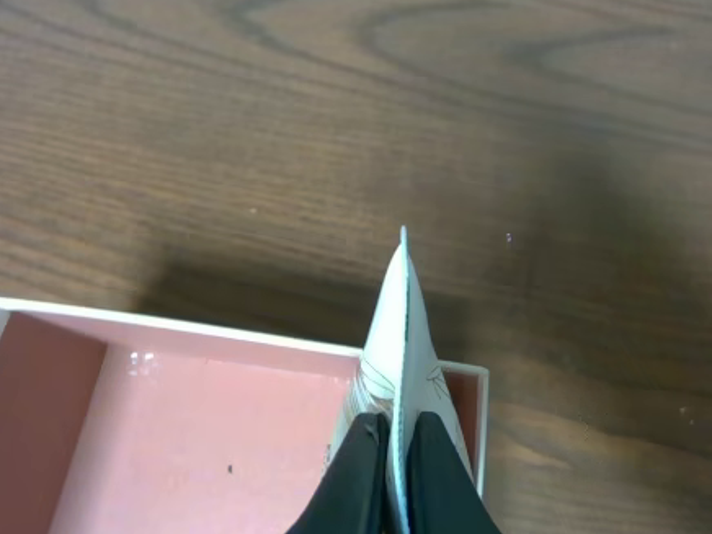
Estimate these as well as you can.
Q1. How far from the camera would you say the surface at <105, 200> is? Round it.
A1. 32 centimeters

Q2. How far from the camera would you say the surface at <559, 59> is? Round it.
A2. 33 centimeters

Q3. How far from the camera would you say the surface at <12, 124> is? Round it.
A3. 34 centimeters

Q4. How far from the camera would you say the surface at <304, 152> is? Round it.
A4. 32 centimeters

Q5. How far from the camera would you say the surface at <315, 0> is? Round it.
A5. 36 centimeters

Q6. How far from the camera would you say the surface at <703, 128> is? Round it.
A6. 31 centimeters

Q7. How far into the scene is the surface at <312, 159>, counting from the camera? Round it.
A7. 32 centimeters

